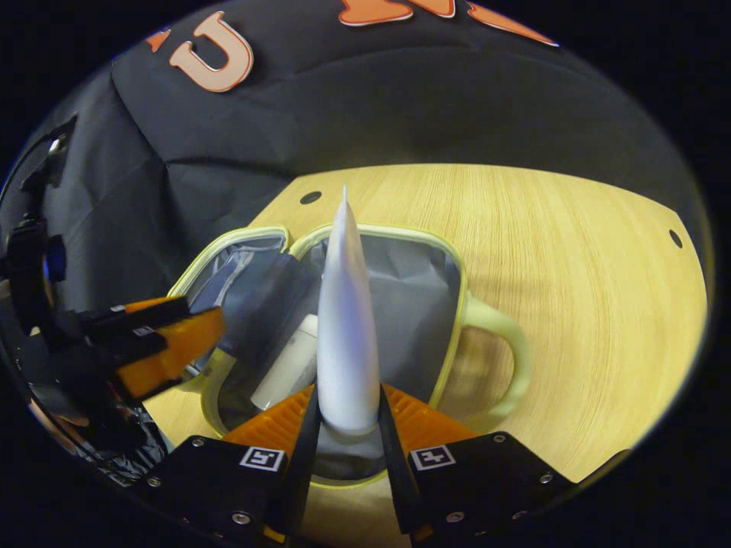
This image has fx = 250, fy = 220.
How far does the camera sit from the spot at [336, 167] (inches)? 21.3 inches.
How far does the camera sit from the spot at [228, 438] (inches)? 2.7 inches.
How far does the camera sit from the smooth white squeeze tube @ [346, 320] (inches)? 4.3 inches.
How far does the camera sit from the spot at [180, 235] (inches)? 27.0 inches.
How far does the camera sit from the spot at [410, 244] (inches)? 10.8 inches.
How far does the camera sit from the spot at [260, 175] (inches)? 23.1 inches.
